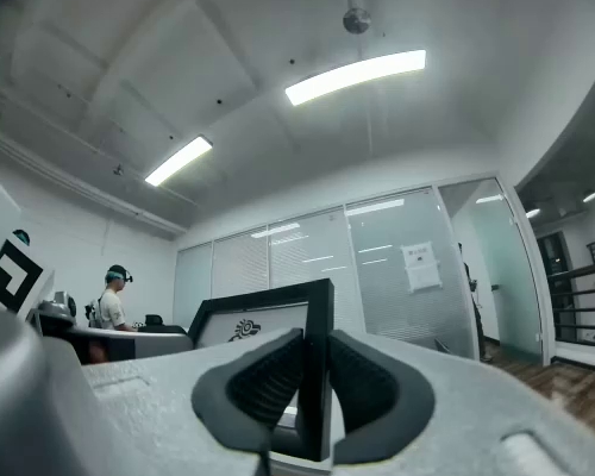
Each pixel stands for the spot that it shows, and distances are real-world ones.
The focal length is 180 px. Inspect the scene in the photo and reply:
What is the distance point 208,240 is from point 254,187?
1.268 meters

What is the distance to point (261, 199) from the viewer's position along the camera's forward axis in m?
2.941

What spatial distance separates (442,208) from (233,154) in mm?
3319

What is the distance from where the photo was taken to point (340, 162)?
253.9 cm

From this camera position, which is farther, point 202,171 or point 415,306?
point 202,171

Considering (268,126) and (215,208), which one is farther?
(215,208)

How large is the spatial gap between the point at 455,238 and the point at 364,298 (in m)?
1.249

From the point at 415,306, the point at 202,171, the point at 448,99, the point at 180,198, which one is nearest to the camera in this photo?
the point at 415,306

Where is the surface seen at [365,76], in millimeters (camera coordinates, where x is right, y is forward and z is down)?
(576, 1218, -1437)

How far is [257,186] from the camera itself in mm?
3074

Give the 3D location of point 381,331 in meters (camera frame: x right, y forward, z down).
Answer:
(0.887, 1.679, 1.006)

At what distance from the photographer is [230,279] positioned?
8.881 ft

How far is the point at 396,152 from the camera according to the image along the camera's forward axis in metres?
2.214

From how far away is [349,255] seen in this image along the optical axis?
208.3 centimetres

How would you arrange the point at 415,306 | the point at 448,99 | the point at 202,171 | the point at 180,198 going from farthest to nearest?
the point at 180,198 → the point at 202,171 → the point at 448,99 → the point at 415,306

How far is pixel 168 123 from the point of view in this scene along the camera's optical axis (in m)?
2.401

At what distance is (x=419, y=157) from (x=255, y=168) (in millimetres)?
2734

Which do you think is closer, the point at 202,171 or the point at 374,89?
the point at 374,89

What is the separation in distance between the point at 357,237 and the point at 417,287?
89.2cm

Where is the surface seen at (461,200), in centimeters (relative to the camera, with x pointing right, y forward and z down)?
(203.0, 172.7, -48.3)

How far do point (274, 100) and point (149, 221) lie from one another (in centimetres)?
298.9

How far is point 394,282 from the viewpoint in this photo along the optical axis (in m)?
1.780

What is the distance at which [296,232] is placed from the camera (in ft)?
8.104
